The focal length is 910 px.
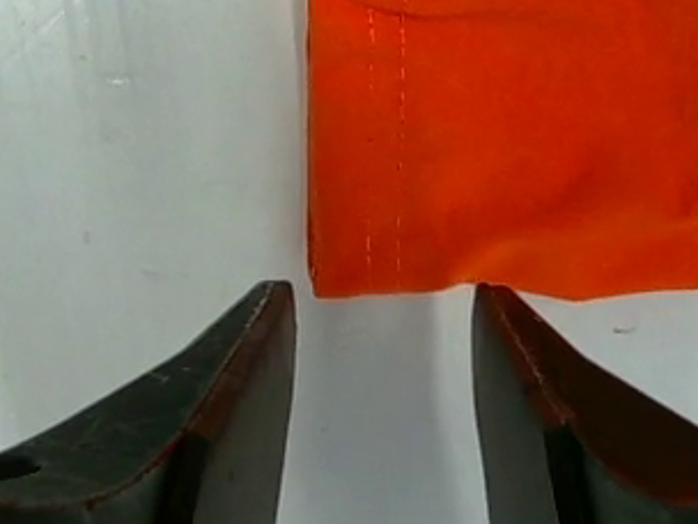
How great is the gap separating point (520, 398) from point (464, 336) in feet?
0.32

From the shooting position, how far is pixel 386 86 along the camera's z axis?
0.560 feet

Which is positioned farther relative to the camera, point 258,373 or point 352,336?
point 352,336

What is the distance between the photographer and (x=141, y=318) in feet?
0.62

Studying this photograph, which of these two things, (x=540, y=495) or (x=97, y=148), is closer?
(x=540, y=495)

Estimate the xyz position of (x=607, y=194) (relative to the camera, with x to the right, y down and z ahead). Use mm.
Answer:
(51, -13, 178)

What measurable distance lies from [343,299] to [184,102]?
5.2cm

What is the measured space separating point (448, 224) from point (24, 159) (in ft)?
0.27

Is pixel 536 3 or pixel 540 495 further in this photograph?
pixel 536 3

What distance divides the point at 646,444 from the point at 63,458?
51mm

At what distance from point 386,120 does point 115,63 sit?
52 millimetres

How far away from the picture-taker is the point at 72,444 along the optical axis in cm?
8.4

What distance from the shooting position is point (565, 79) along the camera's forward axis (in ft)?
0.56

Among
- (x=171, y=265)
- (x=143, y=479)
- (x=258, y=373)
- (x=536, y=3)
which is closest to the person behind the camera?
(x=143, y=479)

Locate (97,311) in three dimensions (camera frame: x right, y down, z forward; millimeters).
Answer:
(-51, 10, 186)

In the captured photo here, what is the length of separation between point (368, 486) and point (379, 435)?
0.01 metres

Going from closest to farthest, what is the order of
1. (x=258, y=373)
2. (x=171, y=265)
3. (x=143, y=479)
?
1. (x=143, y=479)
2. (x=258, y=373)
3. (x=171, y=265)

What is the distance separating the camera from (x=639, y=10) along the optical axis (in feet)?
0.54

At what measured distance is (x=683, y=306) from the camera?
19.7cm

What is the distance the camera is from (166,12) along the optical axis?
0.17 meters

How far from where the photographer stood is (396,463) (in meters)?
0.20

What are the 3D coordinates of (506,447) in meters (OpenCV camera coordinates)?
(0.019, 0.022, 0.109)

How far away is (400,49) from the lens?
6.64 inches
